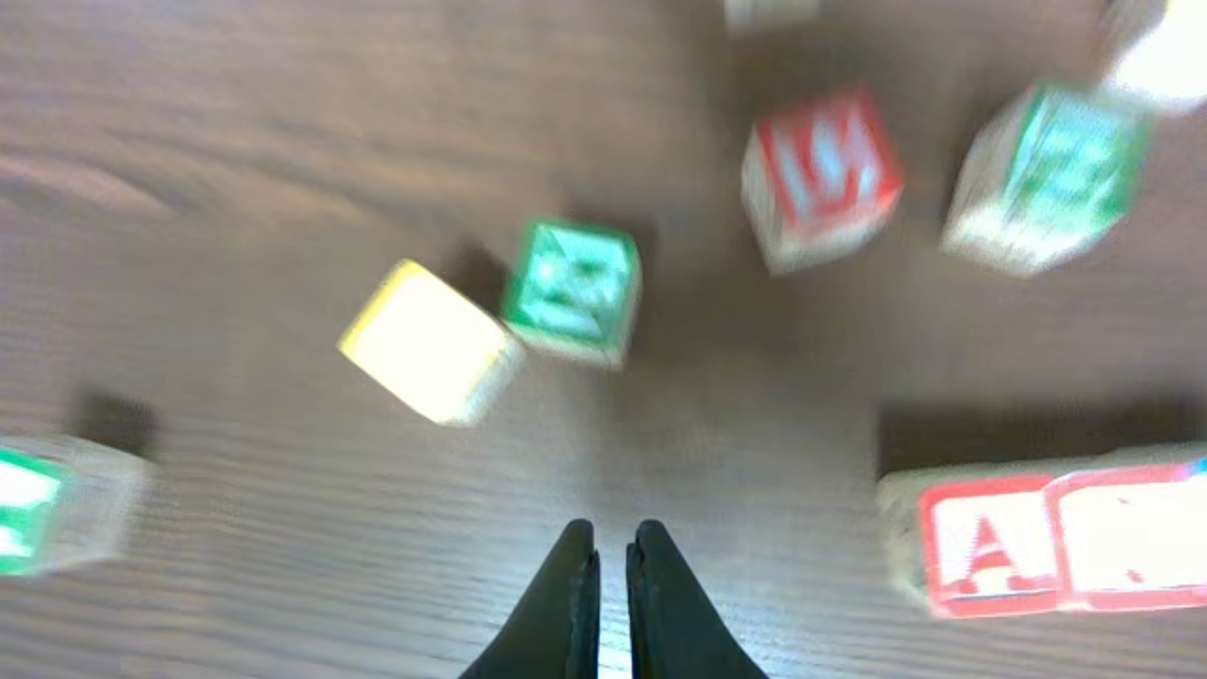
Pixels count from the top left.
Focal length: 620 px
Prompt: Counting pixel columns from the left edge, does the block at column 425, row 340 sit in a higher-numbered column than the cube at column 819, row 166?
Response: No.

Prompt: With scissors working down from the picture's top, which of the block at column 425, row 340 or the cube at column 819, row 166 do they reach first?
Response: The cube.

Prompt: Moving the cube at column 819, row 166 the least distance sideways to touch a side border, which border, left or right, would it touch?
Response: Right.

